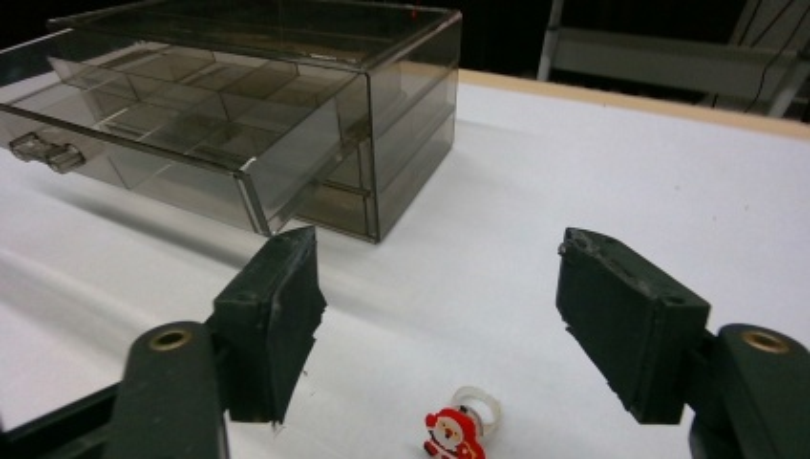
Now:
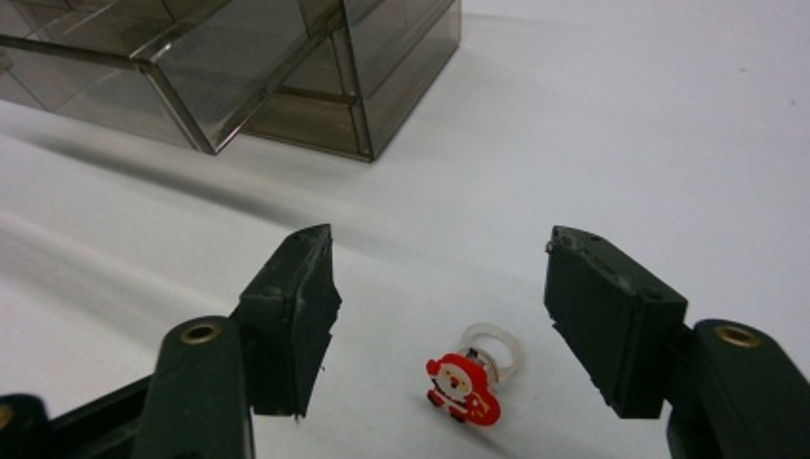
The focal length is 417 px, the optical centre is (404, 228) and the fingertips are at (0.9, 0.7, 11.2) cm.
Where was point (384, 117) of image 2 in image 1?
[390, 206]
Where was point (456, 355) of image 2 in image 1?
[451, 409]
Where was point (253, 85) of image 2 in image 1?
[303, 178]
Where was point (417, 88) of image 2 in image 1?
[416, 183]
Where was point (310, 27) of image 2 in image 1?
[343, 137]
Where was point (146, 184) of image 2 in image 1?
[176, 246]
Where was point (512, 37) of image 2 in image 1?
[496, 143]
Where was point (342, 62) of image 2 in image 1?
[364, 164]
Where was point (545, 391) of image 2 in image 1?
[520, 445]
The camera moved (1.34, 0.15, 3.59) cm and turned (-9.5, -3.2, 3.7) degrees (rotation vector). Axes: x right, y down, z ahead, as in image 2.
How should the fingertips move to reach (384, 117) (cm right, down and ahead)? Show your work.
Match in image 1: (390, 206)
Lens distortion: small
With the camera's turn undone = (390, 206) rotated by (9.5, 3.2, -3.7) degrees = (410, 136)
Shift in x = 410 - 384 = 26 px
Pixels from centre = 410 - 404 = 6 px
Depth = (focal length * move right - pixels from centre * move ahead) / shift = (417 * 1.34 - 6 * 3.59) / 26 = (558.78 - 21.54) / 26 = 537.24 / 26 = 20.7 cm
Right of the camera = (x - centre x) * depth / focal length = (384 - 404) * 20.7 / 417 = -1.0 cm
Down from the camera = (y - centre y) * depth / focal length = (117 - 228) * 20.7 / 417 = -5.5 cm
From the fingertips = (right, down, depth) - fingertips = (-1.0, -5.5, 20.7) - (0.9, 0.7, 11.2) = (-1.9, -6.2, 9.5) cm
Would closing now pinch that exact spot? no
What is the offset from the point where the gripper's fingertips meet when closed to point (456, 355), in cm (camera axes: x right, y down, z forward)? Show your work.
Match in image 1: (451, 409)
Lens distortion: small
With the camera's turn undone = (451, 409) rotated by (9.5, 3.2, -3.7) degrees = (480, 329)
Shift in y = 329 - 355 = -26 px
Pixels from centre = 329 - 228 = 101 px
Depth = (focal length * move down - pixels from centre * move ahead) / shift = (417 * 0.15 - 101 * 3.59) / (-26) = (62.55 - 362.59) / (-26) = -300.04 / (-26) = 11.5 cm
Right of the camera = (x - centre x) * depth / focal length = (456 - 404) * 11.5 / 417 = 1.4 cm
Down from the camera = (y - centre y) * depth / focal length = (355 - 228) * 11.5 / 417 = 3.5 cm
From the fingertips = (right, down, depth) - fingertips = (1.4, 3.5, 11.5) - (0.9, 0.7, 11.2) = (0.5, 2.8, 0.3) cm
Would closing now pinch that exact spot? no
